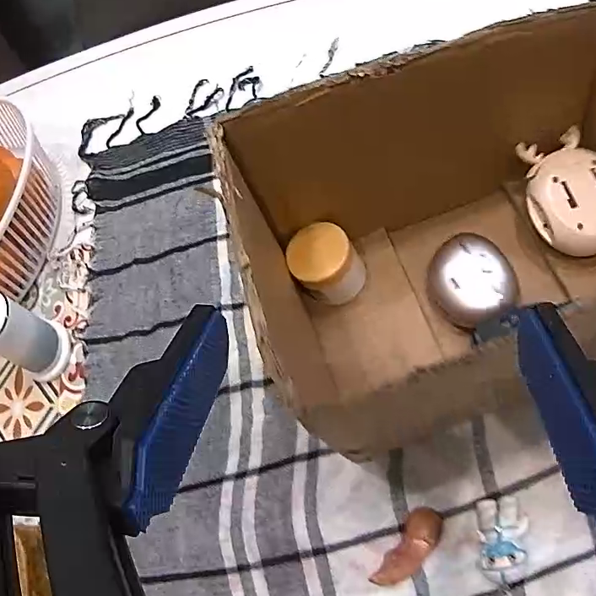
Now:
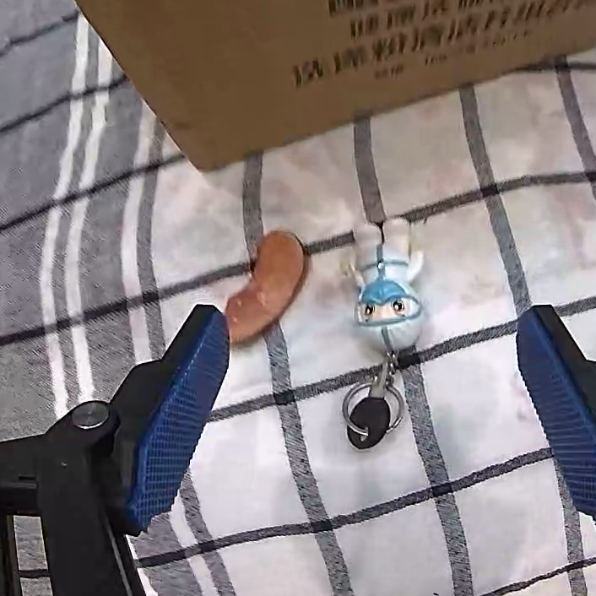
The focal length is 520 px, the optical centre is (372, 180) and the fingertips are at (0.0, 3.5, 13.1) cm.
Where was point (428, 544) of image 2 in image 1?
out of view
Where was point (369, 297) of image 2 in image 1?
[491, 552]
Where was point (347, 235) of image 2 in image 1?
[471, 503]
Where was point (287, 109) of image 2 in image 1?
[417, 414]
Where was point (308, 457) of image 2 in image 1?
out of view
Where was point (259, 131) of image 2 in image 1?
[398, 434]
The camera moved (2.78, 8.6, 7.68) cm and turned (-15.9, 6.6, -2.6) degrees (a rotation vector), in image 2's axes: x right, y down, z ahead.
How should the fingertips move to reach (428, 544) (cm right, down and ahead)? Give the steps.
Match in image 1: out of view, so can't triangulate
Depth by eye ≈ 17.4 cm
Right of the camera ≈ 2.3 cm
Down from the camera ≈ 14.9 cm
From the fingertips = (right, down, depth) - fingertips = (2.3, 14.9, 17.4) - (0.0, 3.5, 13.1) = (2.3, 11.4, 4.3) cm
Between the fingers? no
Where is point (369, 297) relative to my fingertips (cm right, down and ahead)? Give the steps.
Match in image 1: (491, 552)
Lens distortion: too large to triangulate
Depth by eye ≈ 18.8 cm
Right of the camera = (x - centre x) × depth / focal length = (369 - 372) × 18.8 / 520 = -0.1 cm
Down from the camera = (y - centre y) × depth / focal length = (297 - 180) × 18.8 / 520 = 4.2 cm
From the fingertips = (right, down, depth) - fingertips = (-0.1, 4.2, 18.8) - (0.0, 3.5, 13.1) = (-0.1, 0.7, 5.7) cm
Between the fingers? no
